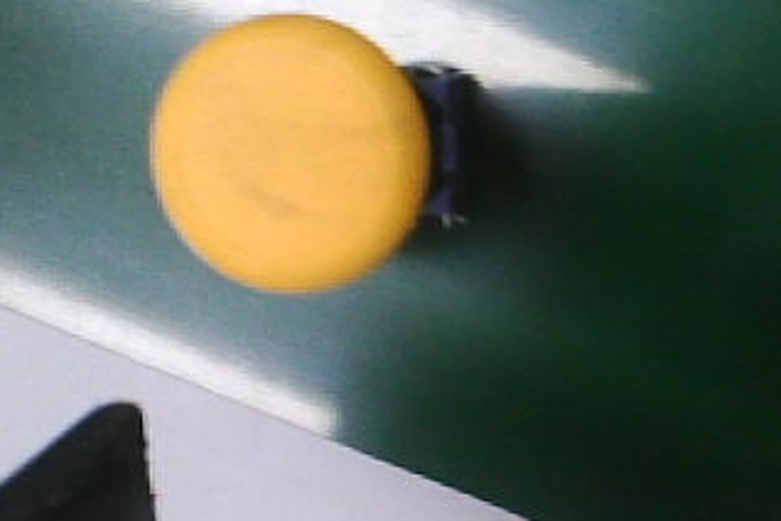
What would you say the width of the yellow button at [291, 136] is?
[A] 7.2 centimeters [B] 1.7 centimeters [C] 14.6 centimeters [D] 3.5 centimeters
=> D
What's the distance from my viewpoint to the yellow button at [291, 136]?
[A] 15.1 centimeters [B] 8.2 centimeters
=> A
